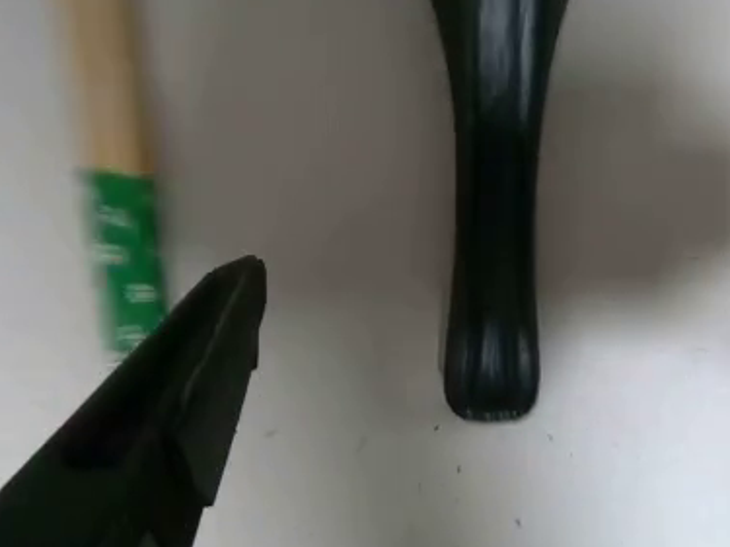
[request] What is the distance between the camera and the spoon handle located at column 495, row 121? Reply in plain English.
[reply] I'd say 13.1 cm.
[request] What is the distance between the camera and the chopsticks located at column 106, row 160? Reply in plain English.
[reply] I'd say 14.6 cm.
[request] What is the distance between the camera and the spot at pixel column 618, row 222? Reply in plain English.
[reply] I'd say 14.5 cm.
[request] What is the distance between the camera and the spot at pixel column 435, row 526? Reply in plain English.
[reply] I'd say 17.3 cm.
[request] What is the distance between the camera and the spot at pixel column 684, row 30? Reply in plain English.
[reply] I'd say 13.3 cm.
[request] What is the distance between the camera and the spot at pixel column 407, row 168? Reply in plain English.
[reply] I'd say 15.0 cm.
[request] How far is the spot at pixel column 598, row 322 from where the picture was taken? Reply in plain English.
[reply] The spot at pixel column 598, row 322 sits about 15.3 cm away.
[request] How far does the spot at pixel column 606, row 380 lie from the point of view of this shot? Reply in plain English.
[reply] Looks like 15.7 cm.
